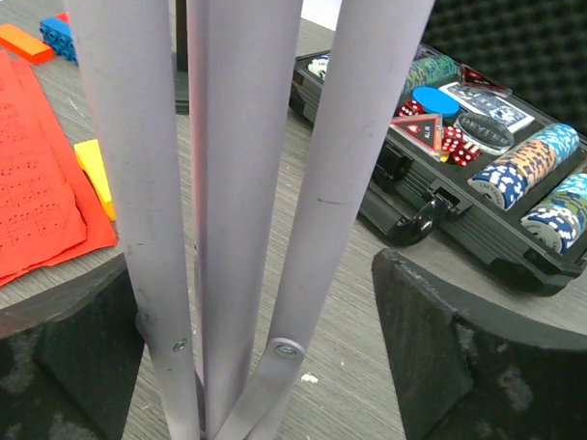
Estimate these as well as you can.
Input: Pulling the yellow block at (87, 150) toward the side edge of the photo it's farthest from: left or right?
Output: right
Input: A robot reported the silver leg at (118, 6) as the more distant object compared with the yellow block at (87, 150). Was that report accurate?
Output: no
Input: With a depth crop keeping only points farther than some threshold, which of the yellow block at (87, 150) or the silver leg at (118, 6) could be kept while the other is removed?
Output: the yellow block
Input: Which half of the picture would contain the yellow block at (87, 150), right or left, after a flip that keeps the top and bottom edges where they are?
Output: right
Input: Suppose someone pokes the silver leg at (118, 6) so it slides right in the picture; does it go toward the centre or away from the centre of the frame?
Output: toward the centre
